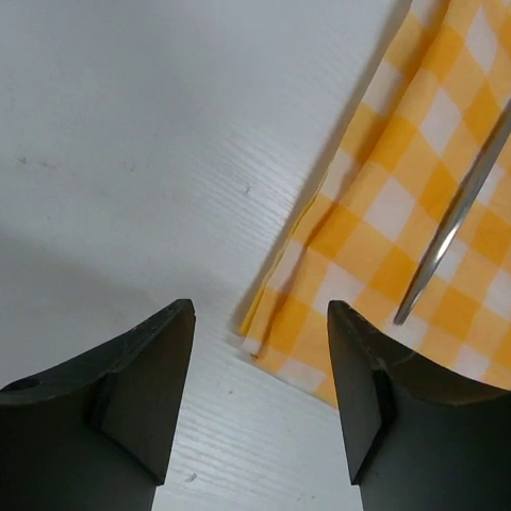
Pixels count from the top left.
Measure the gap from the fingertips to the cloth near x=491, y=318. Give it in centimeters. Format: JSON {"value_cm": 16.5}
